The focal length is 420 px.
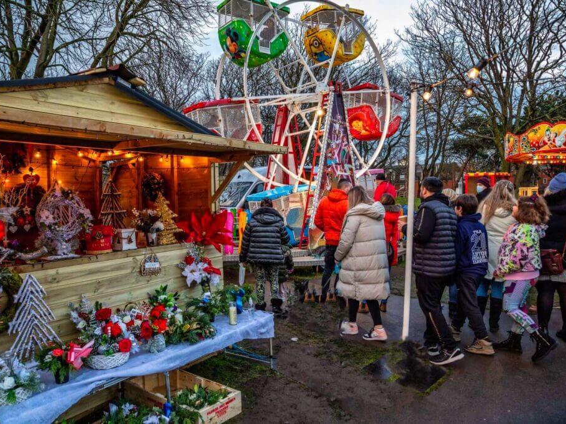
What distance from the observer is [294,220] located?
10.6 meters

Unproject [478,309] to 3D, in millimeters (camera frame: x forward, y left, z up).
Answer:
(4770, -2210, -1104)

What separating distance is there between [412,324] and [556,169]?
19.4m

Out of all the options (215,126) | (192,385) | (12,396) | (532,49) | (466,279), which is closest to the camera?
(12,396)

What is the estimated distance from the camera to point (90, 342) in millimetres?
3222

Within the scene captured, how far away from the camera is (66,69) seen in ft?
39.5

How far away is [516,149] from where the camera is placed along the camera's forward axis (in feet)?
43.6

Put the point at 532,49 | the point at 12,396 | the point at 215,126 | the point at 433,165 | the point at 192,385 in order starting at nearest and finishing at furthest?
the point at 12,396, the point at 192,385, the point at 215,126, the point at 532,49, the point at 433,165

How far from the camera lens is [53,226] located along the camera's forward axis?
150 inches

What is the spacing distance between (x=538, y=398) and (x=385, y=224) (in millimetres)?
3372

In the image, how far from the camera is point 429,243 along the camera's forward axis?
4.66 meters

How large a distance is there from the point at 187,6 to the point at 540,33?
12.9 meters

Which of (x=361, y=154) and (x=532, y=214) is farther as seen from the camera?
(x=361, y=154)

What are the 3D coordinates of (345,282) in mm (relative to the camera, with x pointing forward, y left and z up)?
(5306, -787, -893)

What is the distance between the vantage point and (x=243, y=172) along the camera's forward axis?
15834 millimetres

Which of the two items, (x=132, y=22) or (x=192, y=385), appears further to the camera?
(x=132, y=22)

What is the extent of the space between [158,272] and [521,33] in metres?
17.3

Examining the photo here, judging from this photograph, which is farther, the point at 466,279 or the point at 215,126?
the point at 215,126

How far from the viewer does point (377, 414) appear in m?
3.73

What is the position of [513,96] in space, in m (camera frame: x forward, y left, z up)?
(18.30, -9.96, 5.00)

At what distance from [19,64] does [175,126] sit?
9.95m

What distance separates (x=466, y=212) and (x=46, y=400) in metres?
4.47

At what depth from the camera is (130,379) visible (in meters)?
3.82
